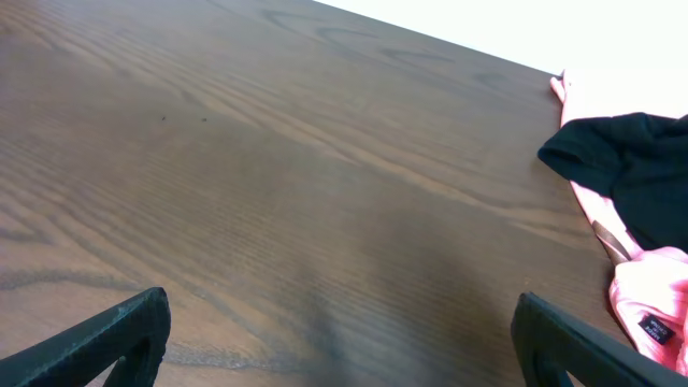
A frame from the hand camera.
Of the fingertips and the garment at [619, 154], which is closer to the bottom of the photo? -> the fingertips
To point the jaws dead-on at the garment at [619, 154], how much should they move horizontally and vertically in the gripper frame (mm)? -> right: 273, down: 36
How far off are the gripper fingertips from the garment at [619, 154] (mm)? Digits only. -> 375
